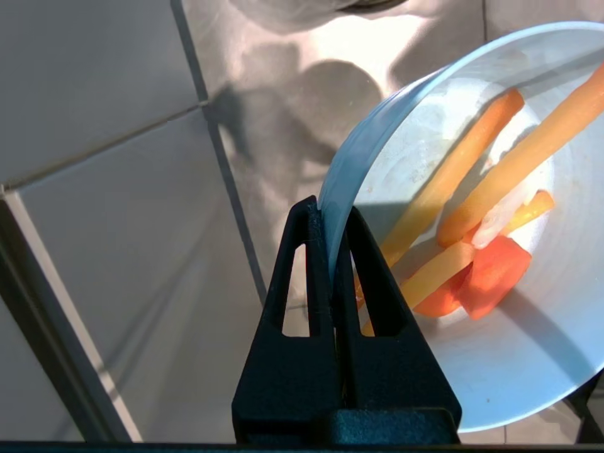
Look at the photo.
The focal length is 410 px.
Is point (x=538, y=340) nearer to the camera than point (x=43, y=302), or the other way round?
Point (x=538, y=340) is nearer the lens.
Next: point (x=273, y=27) or point (x=181, y=234), which is closer to the camera?
Point (x=181, y=234), it seems.
Who is nearer to the camera, point (x=60, y=215) or point (x=548, y=341)?
Point (x=548, y=341) is nearer.
Say the depth of point (x=79, y=359).
It's roughly 22.8 centimetres from the lens.
How far apart, point to point, are point (x=538, y=340) and point (x=60, y=215)?
Estimated: 24.6 centimetres.
